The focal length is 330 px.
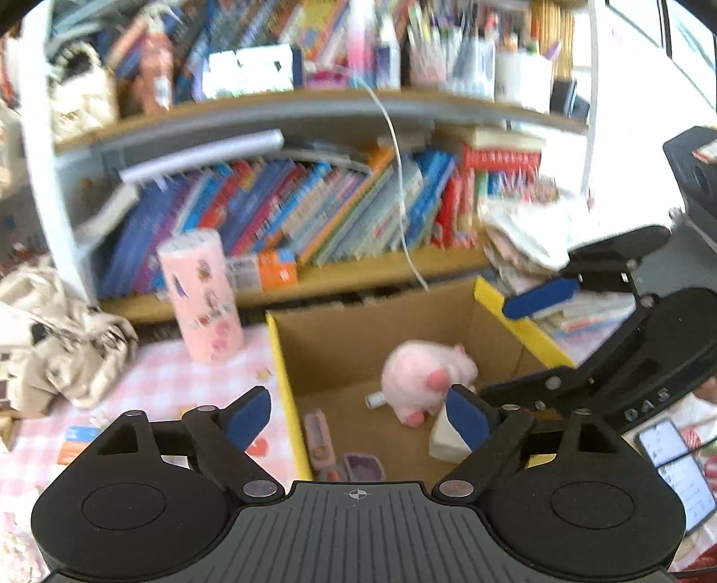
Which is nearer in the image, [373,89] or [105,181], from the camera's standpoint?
[373,89]

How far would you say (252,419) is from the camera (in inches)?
4.68

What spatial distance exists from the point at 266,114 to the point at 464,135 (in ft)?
1.169

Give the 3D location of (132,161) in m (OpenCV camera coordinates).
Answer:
(-0.474, -0.309, 0.531)

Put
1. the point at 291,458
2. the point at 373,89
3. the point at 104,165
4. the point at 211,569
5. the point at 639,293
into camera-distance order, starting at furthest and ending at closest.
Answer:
1. the point at 104,165
2. the point at 373,89
3. the point at 291,458
4. the point at 639,293
5. the point at 211,569

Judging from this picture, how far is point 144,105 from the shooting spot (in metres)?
0.316

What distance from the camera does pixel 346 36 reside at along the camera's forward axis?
1.213 ft

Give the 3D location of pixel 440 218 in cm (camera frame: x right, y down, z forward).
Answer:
(15.1, -17.2, 60.8)

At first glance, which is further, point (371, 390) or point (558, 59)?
point (558, 59)

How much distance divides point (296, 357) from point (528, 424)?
0.285 meters

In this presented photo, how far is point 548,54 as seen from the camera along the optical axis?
14.98 inches

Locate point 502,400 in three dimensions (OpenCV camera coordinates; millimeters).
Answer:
(72, 46, 156)

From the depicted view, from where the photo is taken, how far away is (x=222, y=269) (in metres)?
0.389

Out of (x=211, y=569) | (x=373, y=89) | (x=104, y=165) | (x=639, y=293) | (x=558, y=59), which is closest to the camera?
(x=211, y=569)

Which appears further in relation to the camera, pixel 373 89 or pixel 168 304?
pixel 168 304

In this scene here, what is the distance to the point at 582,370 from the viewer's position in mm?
122

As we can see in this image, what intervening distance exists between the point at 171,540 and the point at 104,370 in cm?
46.2

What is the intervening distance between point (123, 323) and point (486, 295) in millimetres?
497

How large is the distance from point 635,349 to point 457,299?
266mm

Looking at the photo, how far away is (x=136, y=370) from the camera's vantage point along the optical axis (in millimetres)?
405

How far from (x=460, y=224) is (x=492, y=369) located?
13.99 inches

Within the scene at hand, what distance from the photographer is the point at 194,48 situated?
329 mm

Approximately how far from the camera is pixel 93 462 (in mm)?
55
